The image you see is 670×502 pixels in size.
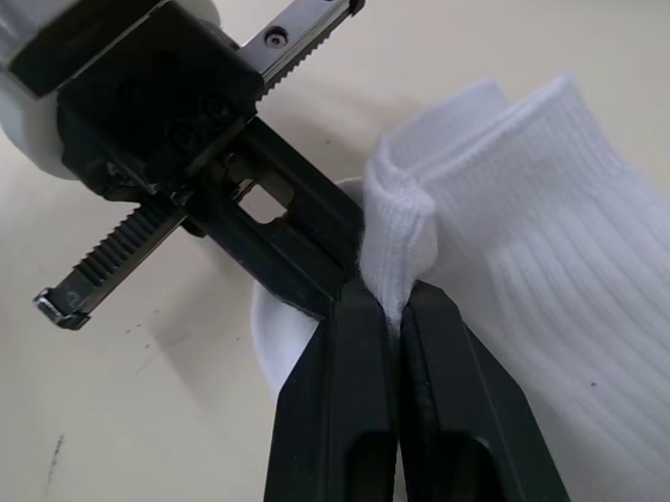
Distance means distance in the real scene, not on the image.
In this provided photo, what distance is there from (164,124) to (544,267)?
0.09m

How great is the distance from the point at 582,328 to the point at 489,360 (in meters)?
0.04

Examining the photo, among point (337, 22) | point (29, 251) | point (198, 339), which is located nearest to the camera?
point (337, 22)

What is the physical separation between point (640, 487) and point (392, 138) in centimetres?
9.0

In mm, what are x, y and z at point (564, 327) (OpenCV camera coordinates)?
(47, 16, 95)

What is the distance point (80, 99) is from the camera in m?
0.10

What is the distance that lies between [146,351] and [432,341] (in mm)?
144

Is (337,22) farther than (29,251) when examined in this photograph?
No

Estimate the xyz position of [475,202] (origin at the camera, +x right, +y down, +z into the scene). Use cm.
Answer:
(2.9, -1.0, 9.6)

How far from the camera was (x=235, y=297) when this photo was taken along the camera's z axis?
0.587 ft

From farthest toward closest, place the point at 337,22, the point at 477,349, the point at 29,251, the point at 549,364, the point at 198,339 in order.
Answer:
the point at 29,251 > the point at 198,339 > the point at 337,22 > the point at 549,364 > the point at 477,349

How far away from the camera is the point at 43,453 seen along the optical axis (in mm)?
174

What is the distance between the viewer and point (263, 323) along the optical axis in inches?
6.28

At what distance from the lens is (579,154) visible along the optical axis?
0.10m

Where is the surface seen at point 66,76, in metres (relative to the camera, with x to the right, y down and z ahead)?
(-0.049, -0.032, 0.085)

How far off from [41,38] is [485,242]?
0.286ft

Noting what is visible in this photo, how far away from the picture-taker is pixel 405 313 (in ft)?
0.25

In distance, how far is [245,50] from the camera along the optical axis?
4.77 inches

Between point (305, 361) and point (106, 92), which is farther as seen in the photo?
point (106, 92)

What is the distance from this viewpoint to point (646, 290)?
9.5 centimetres

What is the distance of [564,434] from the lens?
93 millimetres

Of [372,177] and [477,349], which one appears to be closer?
[477,349]
